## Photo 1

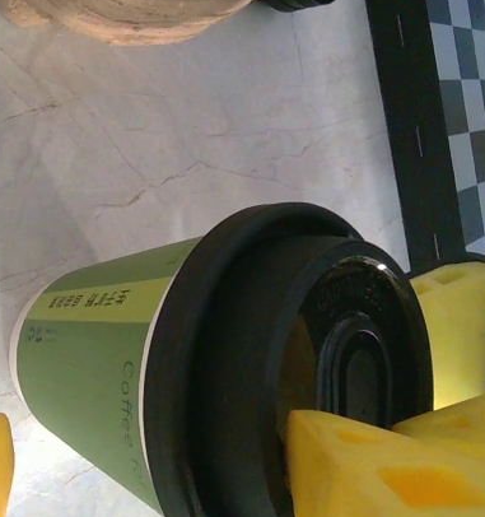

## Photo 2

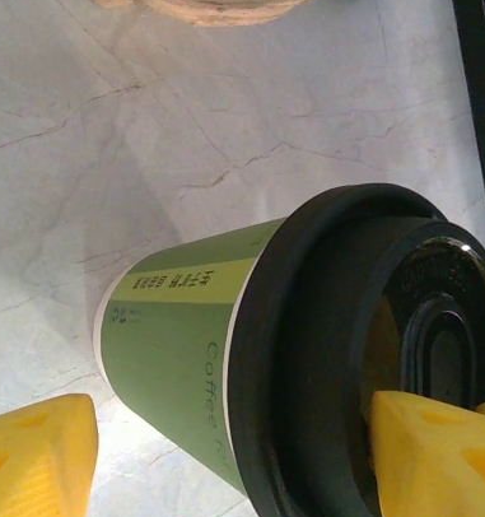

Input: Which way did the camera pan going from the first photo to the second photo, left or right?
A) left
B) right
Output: A)
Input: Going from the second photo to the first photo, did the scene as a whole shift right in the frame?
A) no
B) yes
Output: A)
